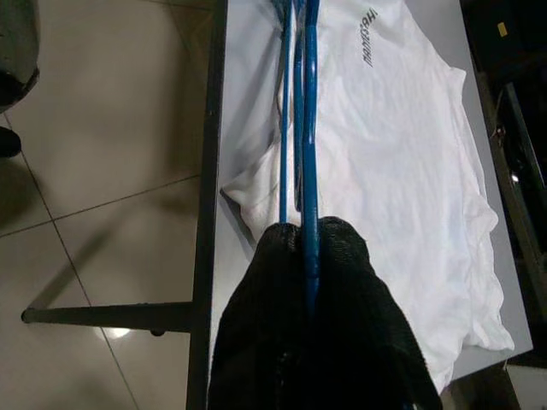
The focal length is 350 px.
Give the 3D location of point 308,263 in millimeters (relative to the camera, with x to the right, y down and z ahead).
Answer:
(7, 13, 72)

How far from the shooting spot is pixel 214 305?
0.186 metres

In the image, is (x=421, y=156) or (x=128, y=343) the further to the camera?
(x=128, y=343)

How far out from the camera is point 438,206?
42.8 centimetres

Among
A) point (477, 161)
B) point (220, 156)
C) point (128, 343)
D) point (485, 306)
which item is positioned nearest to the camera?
point (220, 156)

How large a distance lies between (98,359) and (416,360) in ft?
2.935

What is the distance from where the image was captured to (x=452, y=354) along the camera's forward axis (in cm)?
33.3

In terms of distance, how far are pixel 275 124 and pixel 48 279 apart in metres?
0.741

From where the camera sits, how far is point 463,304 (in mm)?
383

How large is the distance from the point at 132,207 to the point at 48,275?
240 millimetres

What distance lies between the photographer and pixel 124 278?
0.846 metres

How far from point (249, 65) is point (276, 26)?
53 millimetres

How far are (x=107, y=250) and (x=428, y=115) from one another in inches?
29.58

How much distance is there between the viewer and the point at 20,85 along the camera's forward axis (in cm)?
41.3

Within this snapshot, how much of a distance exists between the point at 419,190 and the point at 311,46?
34.2 cm

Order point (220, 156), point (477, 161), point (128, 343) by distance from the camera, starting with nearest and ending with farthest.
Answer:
point (220, 156) < point (477, 161) < point (128, 343)

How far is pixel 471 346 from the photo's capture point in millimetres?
406

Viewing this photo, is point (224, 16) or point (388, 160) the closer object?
point (224, 16)

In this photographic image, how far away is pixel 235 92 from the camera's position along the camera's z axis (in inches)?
8.73

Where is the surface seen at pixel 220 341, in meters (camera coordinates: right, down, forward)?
(-0.010, 0.027, 0.067)

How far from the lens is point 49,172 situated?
79.7cm

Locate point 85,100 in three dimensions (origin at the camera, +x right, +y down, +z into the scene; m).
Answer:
(-0.477, -0.254, 0.876)

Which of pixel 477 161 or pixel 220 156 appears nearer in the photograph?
pixel 220 156
